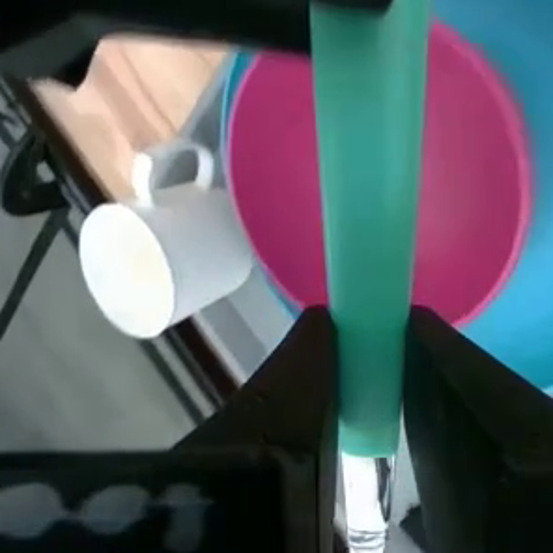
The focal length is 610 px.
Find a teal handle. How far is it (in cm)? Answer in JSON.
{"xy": [367, 45], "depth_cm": 8.5}
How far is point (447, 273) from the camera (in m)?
0.281
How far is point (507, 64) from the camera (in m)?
0.293
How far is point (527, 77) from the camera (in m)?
0.290
